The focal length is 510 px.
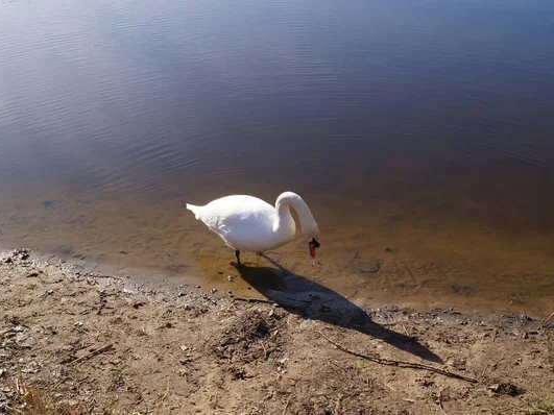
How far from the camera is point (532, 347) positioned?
5.17m

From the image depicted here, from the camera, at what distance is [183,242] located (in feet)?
25.1

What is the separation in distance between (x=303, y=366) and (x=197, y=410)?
1.07m

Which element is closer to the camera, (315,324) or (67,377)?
(67,377)

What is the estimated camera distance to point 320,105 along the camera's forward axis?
38.3 ft

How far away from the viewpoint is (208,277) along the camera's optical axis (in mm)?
6905

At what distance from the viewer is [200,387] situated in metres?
4.48

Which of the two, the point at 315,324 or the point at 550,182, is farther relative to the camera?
the point at 550,182

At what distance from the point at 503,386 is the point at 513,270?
2797 millimetres

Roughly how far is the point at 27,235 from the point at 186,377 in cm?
455

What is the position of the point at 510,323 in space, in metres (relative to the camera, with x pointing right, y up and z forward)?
(2.64, -1.31, 5.74)

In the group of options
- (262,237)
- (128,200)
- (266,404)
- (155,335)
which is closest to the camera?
(266,404)

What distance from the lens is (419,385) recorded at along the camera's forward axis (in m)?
4.50

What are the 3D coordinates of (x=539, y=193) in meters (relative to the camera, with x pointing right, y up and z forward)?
(4.52, 0.24, 8.74)

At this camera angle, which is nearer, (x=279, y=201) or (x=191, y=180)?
(x=279, y=201)

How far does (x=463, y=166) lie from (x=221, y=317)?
6050mm

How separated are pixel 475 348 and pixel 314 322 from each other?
5.46ft

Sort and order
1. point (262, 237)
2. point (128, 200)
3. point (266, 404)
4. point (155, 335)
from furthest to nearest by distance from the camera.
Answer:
1. point (128, 200)
2. point (262, 237)
3. point (155, 335)
4. point (266, 404)

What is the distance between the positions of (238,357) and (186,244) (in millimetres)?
3016

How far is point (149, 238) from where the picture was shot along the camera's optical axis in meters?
7.75

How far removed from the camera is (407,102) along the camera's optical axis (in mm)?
11594

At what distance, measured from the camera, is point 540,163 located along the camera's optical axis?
9549 mm

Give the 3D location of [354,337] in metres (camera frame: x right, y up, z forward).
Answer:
(0.81, -1.36, 5.31)
